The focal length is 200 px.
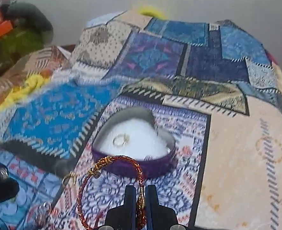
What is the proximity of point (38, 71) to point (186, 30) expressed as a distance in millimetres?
785

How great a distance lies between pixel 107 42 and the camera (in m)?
0.65

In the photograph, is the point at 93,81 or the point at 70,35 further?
the point at 70,35

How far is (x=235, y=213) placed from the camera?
0.595 ft

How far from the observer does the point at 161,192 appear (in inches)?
8.21

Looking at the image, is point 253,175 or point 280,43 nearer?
point 253,175

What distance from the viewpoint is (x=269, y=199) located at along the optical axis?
0.19m

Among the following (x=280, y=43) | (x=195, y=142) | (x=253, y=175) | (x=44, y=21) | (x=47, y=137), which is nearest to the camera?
(x=253, y=175)

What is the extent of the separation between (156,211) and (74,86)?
18.24 inches

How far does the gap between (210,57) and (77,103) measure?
0.47 m

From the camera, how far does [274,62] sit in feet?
1.95

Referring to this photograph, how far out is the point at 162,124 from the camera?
0.992ft

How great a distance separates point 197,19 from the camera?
1.31 meters

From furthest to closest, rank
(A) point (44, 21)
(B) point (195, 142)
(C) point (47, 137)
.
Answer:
(A) point (44, 21) > (C) point (47, 137) > (B) point (195, 142)

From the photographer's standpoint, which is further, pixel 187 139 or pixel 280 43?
pixel 280 43

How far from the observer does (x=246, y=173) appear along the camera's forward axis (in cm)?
22.6

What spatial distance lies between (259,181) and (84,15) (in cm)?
168.7

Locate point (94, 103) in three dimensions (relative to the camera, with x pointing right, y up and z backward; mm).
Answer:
(-89, 23, -372)

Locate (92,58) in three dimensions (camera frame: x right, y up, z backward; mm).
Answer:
(-151, 183, -604)

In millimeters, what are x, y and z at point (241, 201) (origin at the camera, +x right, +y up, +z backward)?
(119, -97, -193)

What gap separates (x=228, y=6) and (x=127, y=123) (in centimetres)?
137.8

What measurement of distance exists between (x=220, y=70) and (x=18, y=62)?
1.22 metres

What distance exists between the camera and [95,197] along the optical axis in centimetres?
20.4
